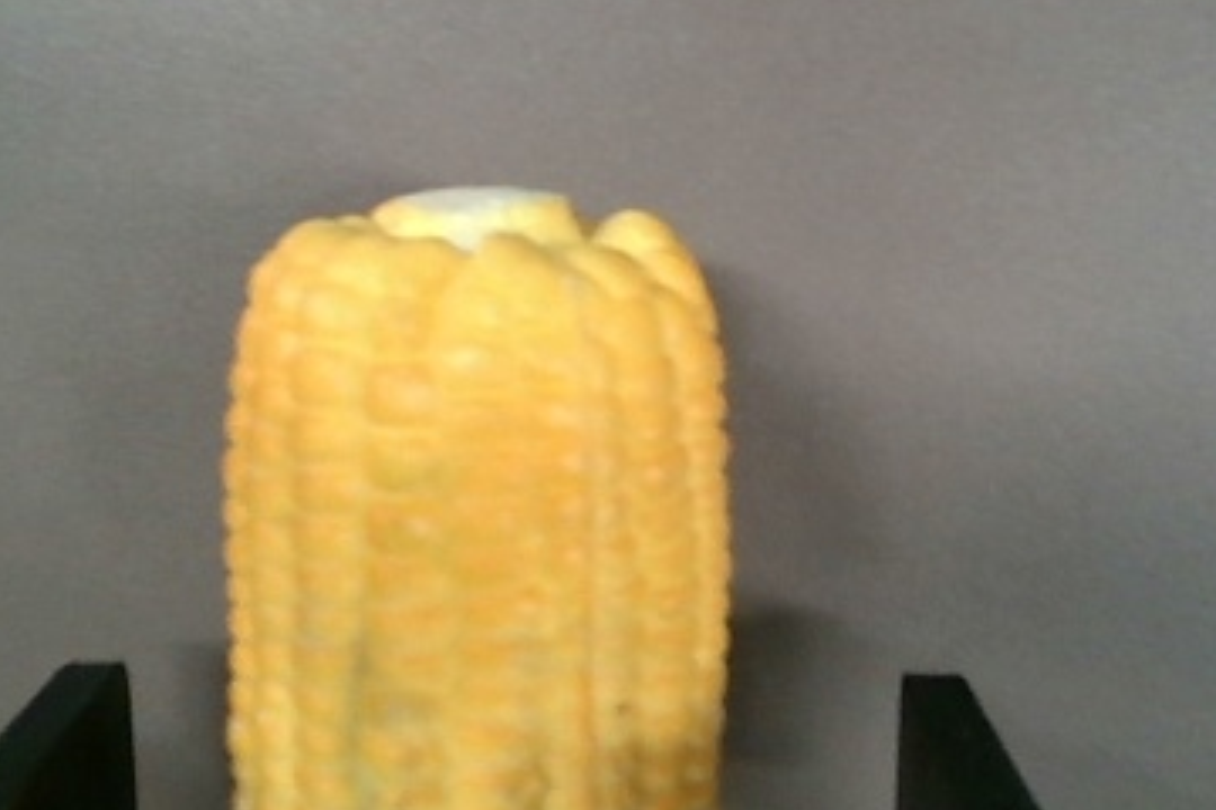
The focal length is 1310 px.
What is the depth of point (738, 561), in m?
0.161
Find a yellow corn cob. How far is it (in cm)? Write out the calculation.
Pixel: (474, 474)
Opposite edges: (231, 610), (724, 610)
Size in pixels = 724 − 231 = 493 px
Physical size ≈ 4.8 cm
Distance from the camera = focal length × physical size / size in pixels = 1310 × 4.8 / 493 = 12.8 cm
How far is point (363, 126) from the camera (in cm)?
16.0
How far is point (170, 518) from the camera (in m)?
0.164
